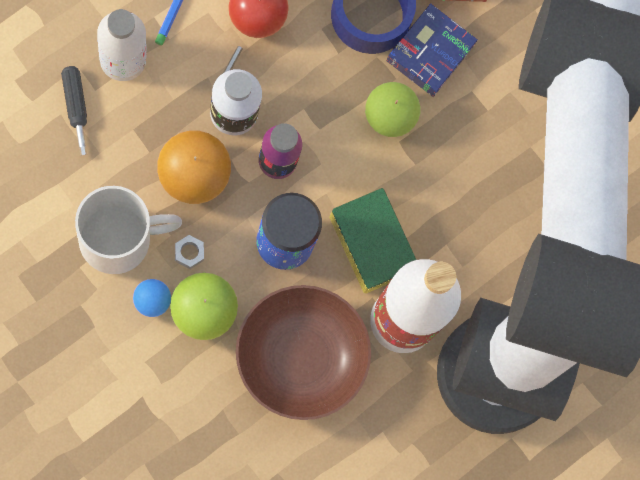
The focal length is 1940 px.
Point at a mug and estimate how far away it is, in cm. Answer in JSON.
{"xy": [117, 229], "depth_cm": 221.7}
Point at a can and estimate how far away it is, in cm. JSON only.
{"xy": [288, 231], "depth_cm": 211.3}
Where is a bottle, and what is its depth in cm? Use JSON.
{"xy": [415, 305], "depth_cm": 201.0}
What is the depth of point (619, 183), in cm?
183.0
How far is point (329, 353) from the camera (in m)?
2.211
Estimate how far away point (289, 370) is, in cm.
220.4
